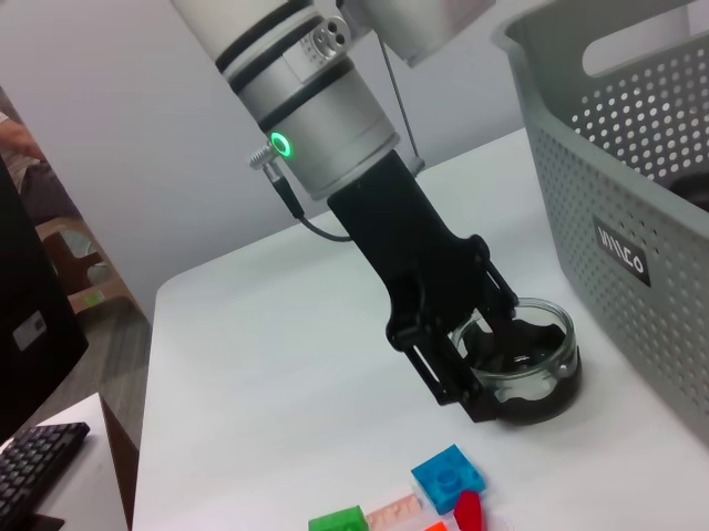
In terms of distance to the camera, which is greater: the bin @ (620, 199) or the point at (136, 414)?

The point at (136, 414)

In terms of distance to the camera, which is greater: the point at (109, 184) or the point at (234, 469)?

The point at (109, 184)

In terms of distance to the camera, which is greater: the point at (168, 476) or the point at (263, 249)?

The point at (263, 249)

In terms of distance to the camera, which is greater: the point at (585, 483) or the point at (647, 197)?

The point at (585, 483)

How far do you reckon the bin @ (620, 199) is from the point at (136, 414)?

About 173.7cm

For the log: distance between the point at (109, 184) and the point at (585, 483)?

About 62.7cm

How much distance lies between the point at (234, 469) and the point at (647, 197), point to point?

About 32.6cm

